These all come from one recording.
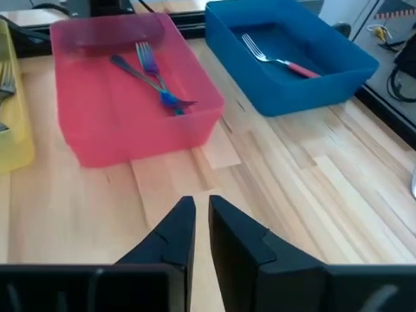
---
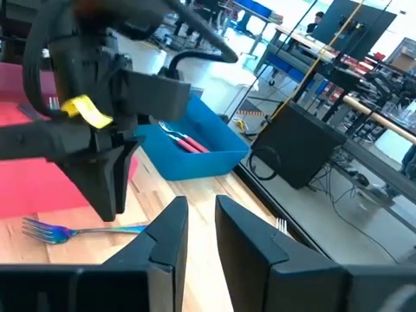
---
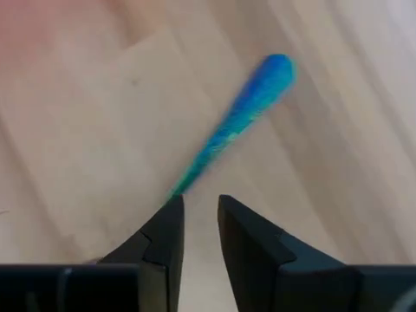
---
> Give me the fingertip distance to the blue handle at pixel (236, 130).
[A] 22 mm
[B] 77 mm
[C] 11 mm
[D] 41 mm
[D] 41 mm
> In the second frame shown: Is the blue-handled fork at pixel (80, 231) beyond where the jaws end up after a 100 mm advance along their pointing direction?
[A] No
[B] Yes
[B] Yes
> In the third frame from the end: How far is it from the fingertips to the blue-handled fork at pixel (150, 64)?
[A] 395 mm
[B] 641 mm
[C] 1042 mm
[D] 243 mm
[A] 395 mm
